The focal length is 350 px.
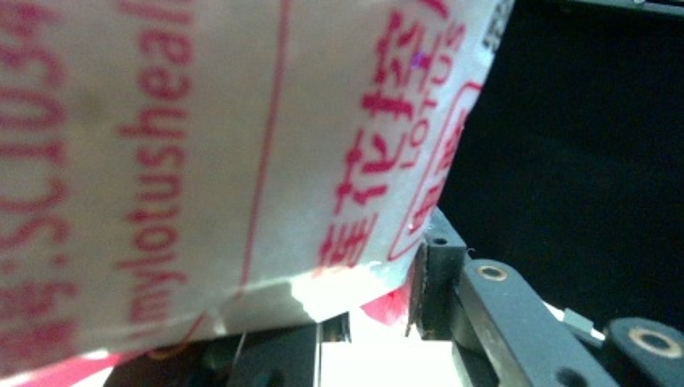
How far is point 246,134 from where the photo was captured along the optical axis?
42 millimetres

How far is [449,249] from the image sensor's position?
7.8 cm

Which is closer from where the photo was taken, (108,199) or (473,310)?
(108,199)

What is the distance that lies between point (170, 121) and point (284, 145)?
13mm

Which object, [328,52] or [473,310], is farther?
[473,310]

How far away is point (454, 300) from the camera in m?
0.08

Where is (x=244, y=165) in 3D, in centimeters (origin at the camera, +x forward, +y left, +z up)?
(4.4, 1.2, 0.4)

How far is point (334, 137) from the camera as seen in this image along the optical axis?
4.7 centimetres

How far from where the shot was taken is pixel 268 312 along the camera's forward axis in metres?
0.06

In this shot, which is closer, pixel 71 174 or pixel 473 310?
pixel 71 174

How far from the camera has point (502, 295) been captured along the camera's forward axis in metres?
0.07

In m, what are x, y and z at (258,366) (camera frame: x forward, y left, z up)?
(0.053, 0.013, -0.026)

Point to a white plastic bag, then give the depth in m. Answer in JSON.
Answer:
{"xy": [202, 145], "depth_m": 0.040}

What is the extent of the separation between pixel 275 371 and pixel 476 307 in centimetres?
3.9

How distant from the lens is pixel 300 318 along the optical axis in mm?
62

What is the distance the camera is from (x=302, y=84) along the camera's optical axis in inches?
1.62
